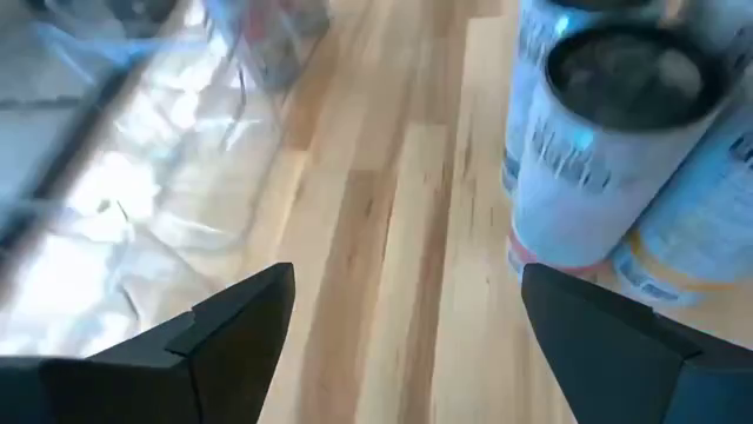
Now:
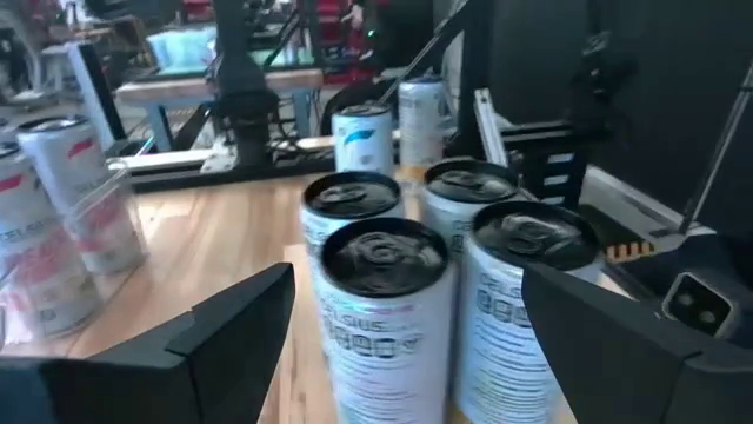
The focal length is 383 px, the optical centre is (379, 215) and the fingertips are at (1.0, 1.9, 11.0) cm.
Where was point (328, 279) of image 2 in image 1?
[550, 94]
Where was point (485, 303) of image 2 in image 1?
[750, 151]
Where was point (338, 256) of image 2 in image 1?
[567, 62]
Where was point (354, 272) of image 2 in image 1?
[583, 89]
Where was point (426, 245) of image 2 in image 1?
[689, 65]
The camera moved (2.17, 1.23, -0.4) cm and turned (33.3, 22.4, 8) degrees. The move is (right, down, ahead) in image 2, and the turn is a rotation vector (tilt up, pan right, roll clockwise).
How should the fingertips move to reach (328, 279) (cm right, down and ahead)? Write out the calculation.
Match in image 1: (550, 94)
Lens distortion: small
Corrected for the turn = (550, 94) rotated by (-33.3, -22.4, -8) degrees = (384, 315)
Disparity in x = 384 - 328 = 56 px
Pixels from centre = 384 - 379 = 5 px
Depth = (focal length * move right - pixels from centre * move ahead) / disparity = (383 * 2.17 - 5 * (-0.4)) / 56 = (831.11 - (-2)) / 56 = 833.11 / 56 = 14.9 cm
Right of the camera = (x - centre x) * depth / focal length = (328 - 379) * 14.9 / 383 = -2.0 cm
Down from the camera = (y - centre y) * depth / focal length = (279 - 215) * 14.9 / 383 = 2.5 cm
From the fingertips = (right, down, depth) - fingertips = (-2.0, 2.5, 14.9) - (1.0, 1.9, 11.0) = (-3.0, 0.6, 3.9) cm
Between the fingers? no
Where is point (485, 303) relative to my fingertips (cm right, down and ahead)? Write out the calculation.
Match in image 1: (750, 151)
Lens distortion: small
Corrected for the turn = (750, 151) rotated by (-33.3, -22.4, -8) degrees = (543, 340)
Disparity in x = 543 - 485 = 58 px
Pixels from centre = 543 - 379 = 164 px
Depth = (focal length * move right - pixels from centre * move ahead) / disparity = (383 * 2.17 - 164 * (-0.4)) / 58 = (831.11 - (-65.6)) / 58 = 896.71 / 58 = 15.5 cm
Right of the camera = (x - centre x) * depth / focal length = (485 - 379) * 15.5 / 383 = 4.3 cm
Down from the camera = (y - centre y) * depth / focal length = (303 - 215) * 15.5 / 383 = 3.6 cm
From the fingertips = (right, down, depth) - fingertips = (4.3, 3.6, 15.5) - (1.0, 1.9, 11.0) = (3.3, 1.7, 4.5) cm
Between the fingers? no
